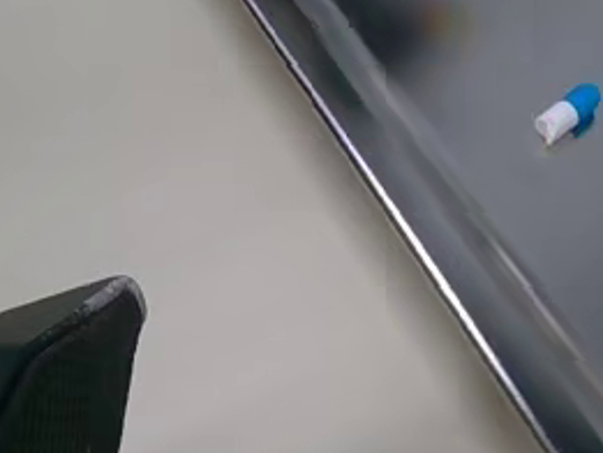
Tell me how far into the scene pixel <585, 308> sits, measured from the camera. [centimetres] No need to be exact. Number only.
19
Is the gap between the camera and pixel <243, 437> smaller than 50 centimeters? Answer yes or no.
yes
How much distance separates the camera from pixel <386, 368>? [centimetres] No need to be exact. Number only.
19
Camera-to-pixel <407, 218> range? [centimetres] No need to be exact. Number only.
19
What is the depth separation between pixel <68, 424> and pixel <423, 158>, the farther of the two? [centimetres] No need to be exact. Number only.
13
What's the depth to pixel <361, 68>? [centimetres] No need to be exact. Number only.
23
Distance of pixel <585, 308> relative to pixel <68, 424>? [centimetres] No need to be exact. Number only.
14
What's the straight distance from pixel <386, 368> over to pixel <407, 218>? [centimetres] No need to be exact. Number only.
3
